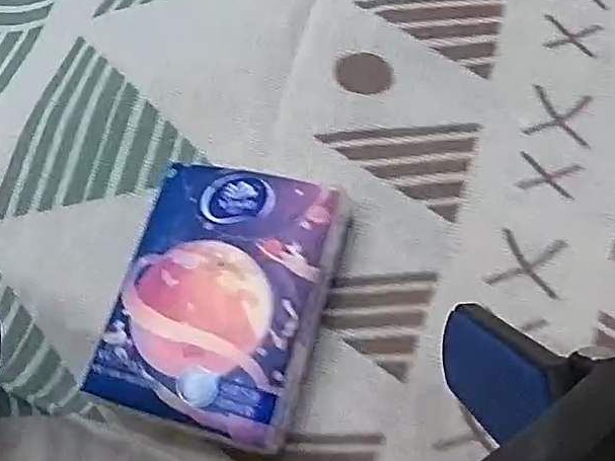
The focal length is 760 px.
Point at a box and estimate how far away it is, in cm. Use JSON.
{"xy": [213, 320], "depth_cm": 18.0}
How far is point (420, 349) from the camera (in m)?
0.182
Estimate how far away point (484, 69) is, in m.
0.212
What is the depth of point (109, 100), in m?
0.243
